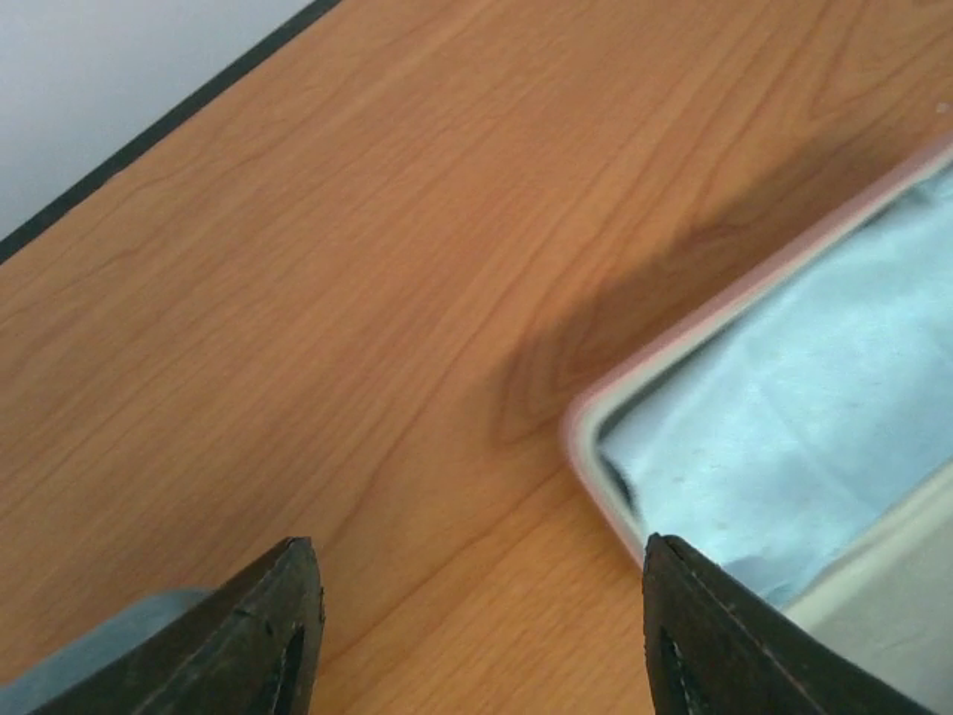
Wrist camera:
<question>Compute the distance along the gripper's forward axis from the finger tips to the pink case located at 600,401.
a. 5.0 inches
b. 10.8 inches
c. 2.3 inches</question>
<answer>c. 2.3 inches</answer>
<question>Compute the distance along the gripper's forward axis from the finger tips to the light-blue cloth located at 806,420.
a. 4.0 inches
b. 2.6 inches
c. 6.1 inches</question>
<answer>b. 2.6 inches</answer>
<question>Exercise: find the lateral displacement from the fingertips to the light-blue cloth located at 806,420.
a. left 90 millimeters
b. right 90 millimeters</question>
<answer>b. right 90 millimeters</answer>
